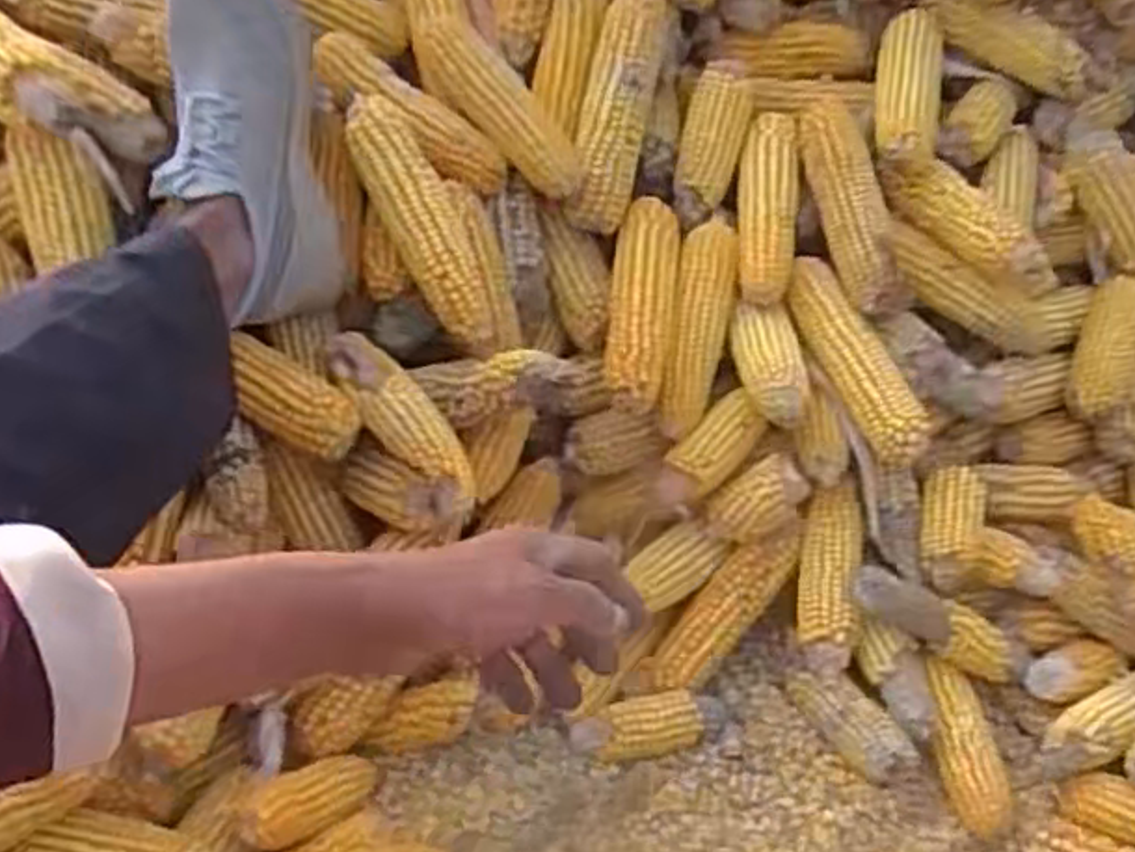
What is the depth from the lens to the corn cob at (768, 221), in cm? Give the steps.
Opposite edges: (767, 112), (767, 306)
True span across the view ≈ 14.4 cm
Apparent span = 306 − 112 = 194 px
Focal length ≈ 1120 px
Distance from the camera = focal length × true span / apparent span = 1120 × 14.4 / 194 = 83.1 cm
